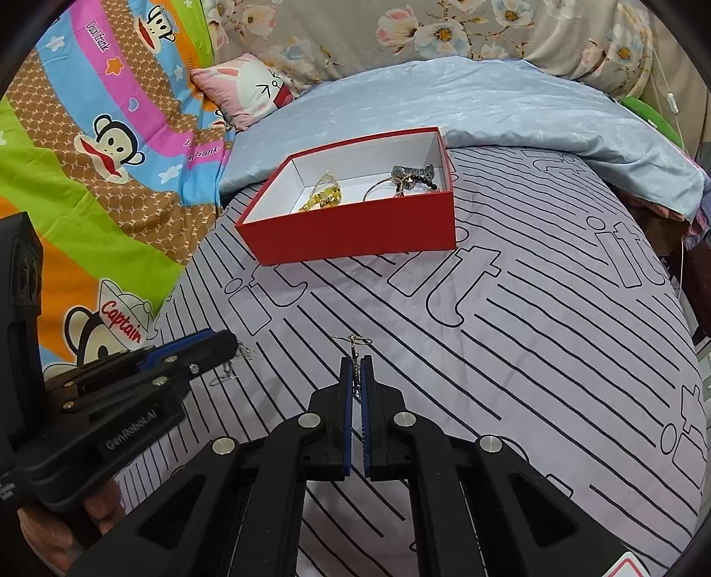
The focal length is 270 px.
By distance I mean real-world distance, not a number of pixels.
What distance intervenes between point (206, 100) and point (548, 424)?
1.205 m

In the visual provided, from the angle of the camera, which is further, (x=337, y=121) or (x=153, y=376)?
(x=337, y=121)

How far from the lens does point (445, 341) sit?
20.4 cm

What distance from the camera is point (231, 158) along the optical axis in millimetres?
583

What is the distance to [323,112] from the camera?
61.1 centimetres

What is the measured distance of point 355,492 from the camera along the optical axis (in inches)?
6.06

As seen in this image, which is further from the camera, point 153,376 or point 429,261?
point 429,261

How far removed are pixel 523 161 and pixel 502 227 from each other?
0.172 metres

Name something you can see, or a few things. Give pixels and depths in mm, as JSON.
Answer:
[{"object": "red box", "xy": [356, 231], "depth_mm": 257}]

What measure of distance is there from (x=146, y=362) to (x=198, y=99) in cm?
101.0

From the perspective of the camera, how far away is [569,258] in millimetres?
206

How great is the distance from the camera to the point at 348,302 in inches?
10.01

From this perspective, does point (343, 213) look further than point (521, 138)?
No

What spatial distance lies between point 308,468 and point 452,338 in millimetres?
164

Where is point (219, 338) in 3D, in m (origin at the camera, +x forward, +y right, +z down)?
(0.145, -0.080, 0.023)

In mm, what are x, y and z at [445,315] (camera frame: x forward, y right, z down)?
(217, 73, 14)

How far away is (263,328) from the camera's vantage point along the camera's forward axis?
0.870 feet

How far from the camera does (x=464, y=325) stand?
0.678 feet
